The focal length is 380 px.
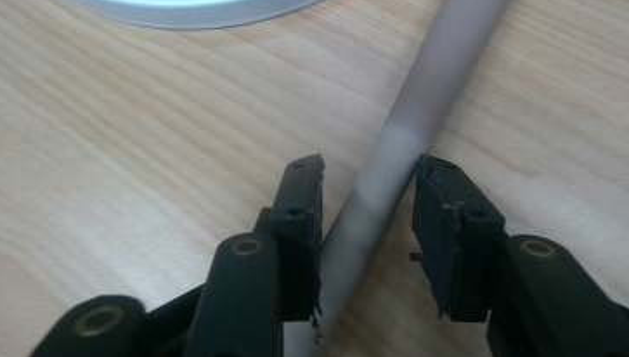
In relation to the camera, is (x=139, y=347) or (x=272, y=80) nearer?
(x=139, y=347)

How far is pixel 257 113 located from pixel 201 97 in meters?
0.022

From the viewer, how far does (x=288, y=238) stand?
0.243ft

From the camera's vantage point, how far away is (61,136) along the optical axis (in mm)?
141

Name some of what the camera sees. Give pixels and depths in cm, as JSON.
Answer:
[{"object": "handle", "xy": [399, 153], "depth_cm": 9.6}]

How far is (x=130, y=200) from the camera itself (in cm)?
13.1

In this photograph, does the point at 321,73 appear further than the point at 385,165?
Yes

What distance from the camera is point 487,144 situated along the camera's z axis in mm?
122

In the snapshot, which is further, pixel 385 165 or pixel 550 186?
pixel 550 186

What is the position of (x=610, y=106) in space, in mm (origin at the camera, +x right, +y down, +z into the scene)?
(99, -24, 120)

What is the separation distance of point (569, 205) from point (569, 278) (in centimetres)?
6.8

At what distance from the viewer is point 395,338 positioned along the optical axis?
0.110 meters

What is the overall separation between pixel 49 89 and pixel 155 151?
0.053 metres

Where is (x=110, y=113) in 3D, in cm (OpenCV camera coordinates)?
(-7.5, -2.4, 14.1)

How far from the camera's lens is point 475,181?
4.69 inches

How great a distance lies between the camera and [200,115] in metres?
0.137

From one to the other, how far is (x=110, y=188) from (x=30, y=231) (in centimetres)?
3.0

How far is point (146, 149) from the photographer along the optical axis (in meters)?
0.135
